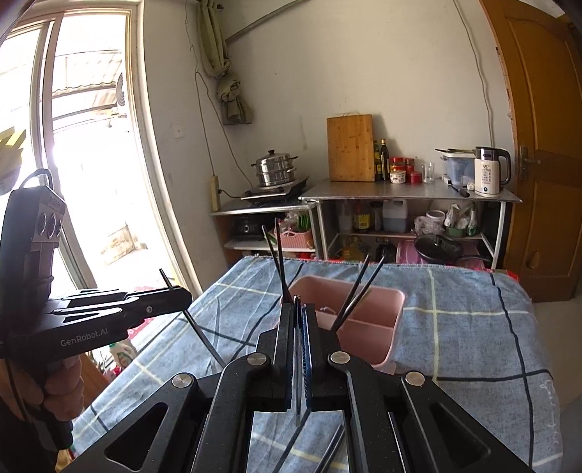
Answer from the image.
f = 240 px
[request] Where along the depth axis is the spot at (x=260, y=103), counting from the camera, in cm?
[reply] Roughly 158.5 cm.
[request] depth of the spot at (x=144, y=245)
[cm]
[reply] The spot at (x=144, y=245) sits about 326.6 cm away.
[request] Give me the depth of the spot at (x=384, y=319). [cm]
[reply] 27.5 cm.
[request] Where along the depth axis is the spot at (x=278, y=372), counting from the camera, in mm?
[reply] 72 mm from the camera.
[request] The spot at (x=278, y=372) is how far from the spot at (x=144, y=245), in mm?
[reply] I get 3933 mm.
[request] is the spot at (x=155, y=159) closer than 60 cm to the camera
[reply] no
